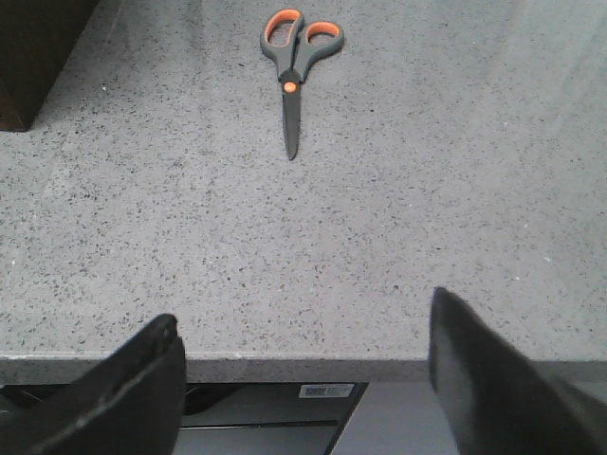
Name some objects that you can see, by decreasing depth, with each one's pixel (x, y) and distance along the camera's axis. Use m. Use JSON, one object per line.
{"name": "gray and orange scissors", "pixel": [293, 60], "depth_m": 0.425}
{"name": "dark brown box", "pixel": [37, 37], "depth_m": 0.353}

